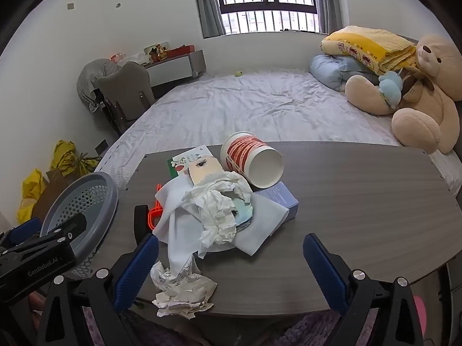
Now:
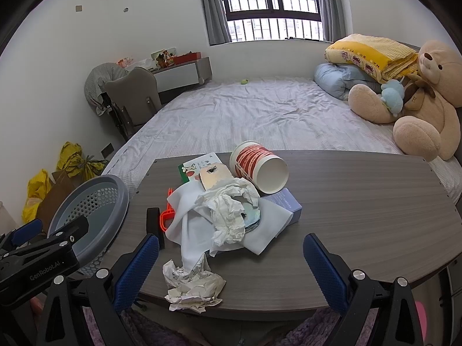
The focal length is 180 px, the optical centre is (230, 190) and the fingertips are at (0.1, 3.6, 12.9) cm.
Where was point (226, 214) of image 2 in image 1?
[214, 211]
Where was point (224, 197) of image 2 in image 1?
[213, 193]
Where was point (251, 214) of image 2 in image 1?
[243, 211]
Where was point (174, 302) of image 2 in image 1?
[162, 307]
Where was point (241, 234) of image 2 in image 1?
[231, 234]
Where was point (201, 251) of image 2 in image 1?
[189, 253]
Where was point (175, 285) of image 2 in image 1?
[163, 289]
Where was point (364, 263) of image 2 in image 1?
[364, 262]
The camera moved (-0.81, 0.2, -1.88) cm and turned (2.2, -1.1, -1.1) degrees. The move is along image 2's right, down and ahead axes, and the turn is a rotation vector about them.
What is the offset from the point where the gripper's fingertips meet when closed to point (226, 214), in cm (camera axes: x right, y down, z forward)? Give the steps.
In image 1: (214, 211)
Lens distortion: small
Corrected for the turn = (214, 211) rotated by (-2.2, 1.1, 1.1) degrees = (217, 218)
Disparity in x = 217 - 226 = -9 px, too small to triangulate
Depth ~ 20.4 cm
Right of the camera = (x - centre x) * depth / focal length = (226 - 230) * 20.4 / 180 = -0.5 cm
Down from the camera = (y - centre y) * depth / focal length = (214 - 190) * 20.4 / 180 = 2.7 cm
From the fingertips = (right, down, depth) - fingertips = (-0.5, 2.7, 20.4) - (0.1, 3.6, 12.9) = (-0.6, -0.9, 7.5) cm
If I closed now, would that point be between the fingertips? no
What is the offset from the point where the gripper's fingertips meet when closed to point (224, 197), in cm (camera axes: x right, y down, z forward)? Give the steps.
In image 1: (213, 193)
Lens distortion: small
Corrected for the turn = (213, 193) rotated by (-2.2, 1.1, 1.1) degrees = (216, 200)
Disparity in x = 216 - 224 = -8 px, too small to triangulate
Depth ~ 21.3 cm
Right of the camera = (x - centre x) * depth / focal length = (224 - 230) * 21.3 / 180 = -0.7 cm
Down from the camera = (y - centre y) * depth / focal length = (197 - 190) * 21.3 / 180 = 0.8 cm
From the fingertips = (right, down, depth) - fingertips = (-0.7, 0.8, 21.3) - (0.1, 3.6, 12.9) = (-0.8, -2.8, 8.4) cm
If I closed now, would that point be between the fingertips? no
